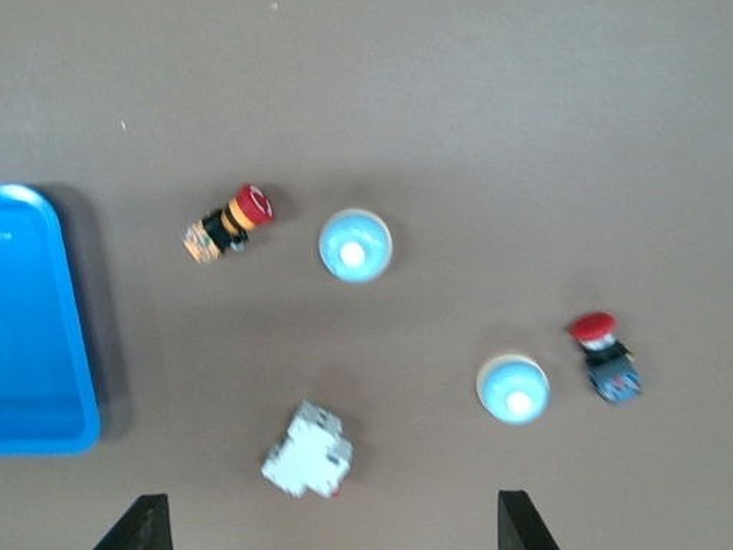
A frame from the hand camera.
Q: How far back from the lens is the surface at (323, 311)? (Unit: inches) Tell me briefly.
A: The depth of the surface at (323, 311) is 20.6 in.
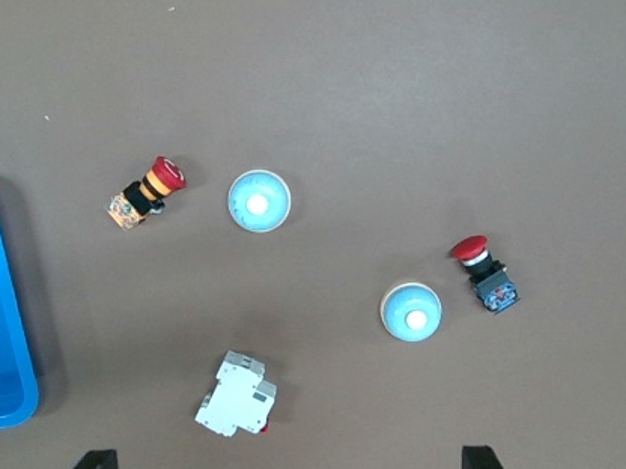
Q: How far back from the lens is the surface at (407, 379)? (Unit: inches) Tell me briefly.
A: The depth of the surface at (407, 379) is 25.1 in.
